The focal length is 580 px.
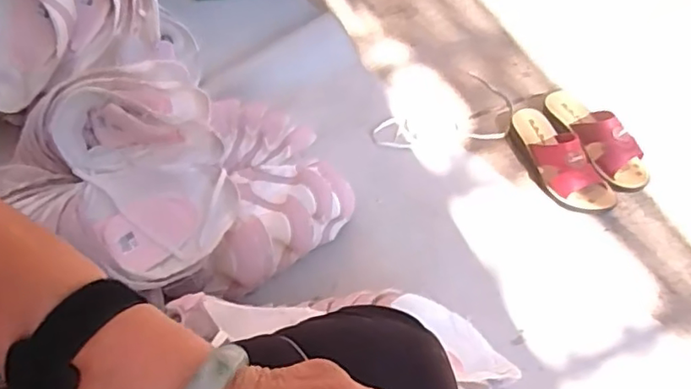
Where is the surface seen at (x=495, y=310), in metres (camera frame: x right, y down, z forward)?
(0.213, 0.165, 0.829)

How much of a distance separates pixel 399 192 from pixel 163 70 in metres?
0.41

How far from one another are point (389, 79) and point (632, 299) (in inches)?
22.60

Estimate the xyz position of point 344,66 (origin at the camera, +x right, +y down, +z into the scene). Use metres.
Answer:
(-0.002, -0.249, 1.135)

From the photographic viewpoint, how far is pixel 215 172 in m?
0.76

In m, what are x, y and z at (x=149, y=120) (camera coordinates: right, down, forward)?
(-0.249, -0.094, 0.742)

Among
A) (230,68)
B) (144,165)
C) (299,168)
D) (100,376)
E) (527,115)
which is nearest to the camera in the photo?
(100,376)

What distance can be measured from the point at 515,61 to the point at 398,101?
0.26 meters

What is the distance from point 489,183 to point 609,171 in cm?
19.3

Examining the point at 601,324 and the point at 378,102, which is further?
the point at 378,102

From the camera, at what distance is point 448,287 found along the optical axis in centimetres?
85.3

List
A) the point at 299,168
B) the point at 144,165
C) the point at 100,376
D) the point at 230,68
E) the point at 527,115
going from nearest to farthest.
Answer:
the point at 100,376 < the point at 144,165 < the point at 299,168 < the point at 527,115 < the point at 230,68

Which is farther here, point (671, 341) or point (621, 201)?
point (621, 201)

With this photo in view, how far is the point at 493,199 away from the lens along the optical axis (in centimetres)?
96.1

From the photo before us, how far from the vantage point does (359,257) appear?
35.64 inches

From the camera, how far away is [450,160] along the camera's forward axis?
1001 millimetres

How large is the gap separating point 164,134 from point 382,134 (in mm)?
407

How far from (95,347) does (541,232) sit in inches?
31.56

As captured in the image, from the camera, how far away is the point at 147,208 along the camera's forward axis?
2.536ft

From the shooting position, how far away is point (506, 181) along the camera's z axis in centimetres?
98.4

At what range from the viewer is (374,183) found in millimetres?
987

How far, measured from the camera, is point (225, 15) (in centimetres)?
130.6
